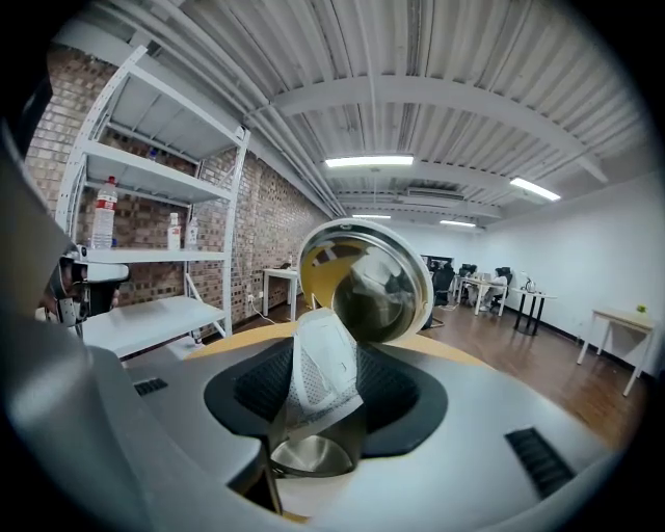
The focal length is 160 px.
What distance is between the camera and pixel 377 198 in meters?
3.942

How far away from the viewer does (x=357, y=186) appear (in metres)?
3.692

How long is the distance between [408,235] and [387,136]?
3032 mm

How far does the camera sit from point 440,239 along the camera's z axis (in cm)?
407.9

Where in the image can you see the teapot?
[307,457]

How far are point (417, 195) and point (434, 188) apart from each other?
0.628 metres

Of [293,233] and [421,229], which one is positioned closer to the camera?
[293,233]

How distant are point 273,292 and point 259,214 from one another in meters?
1.250

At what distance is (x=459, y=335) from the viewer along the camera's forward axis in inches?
74.66

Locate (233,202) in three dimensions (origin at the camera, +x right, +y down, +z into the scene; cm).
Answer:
(-66.3, -44.1, 94.4)

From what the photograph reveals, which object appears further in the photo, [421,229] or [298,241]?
[421,229]

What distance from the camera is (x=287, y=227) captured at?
9.012 feet

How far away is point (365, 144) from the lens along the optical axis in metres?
2.142

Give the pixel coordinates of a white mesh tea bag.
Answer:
(324, 373)

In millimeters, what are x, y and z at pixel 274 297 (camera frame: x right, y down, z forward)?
(-916, 542, 2539)

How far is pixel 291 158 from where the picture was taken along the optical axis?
2.101 meters

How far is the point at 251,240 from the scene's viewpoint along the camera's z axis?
1960 mm

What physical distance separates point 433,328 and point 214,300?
3089 mm

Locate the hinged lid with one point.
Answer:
(367,280)

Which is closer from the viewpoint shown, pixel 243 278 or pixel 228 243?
pixel 228 243
